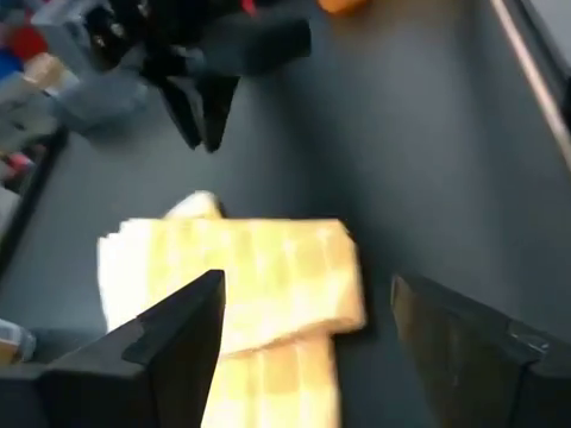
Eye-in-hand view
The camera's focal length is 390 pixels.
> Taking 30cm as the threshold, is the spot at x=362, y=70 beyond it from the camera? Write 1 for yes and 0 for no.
1
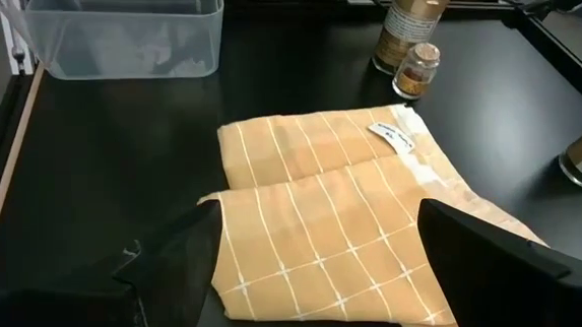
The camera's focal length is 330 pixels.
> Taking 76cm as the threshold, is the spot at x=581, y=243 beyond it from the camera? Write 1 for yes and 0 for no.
0
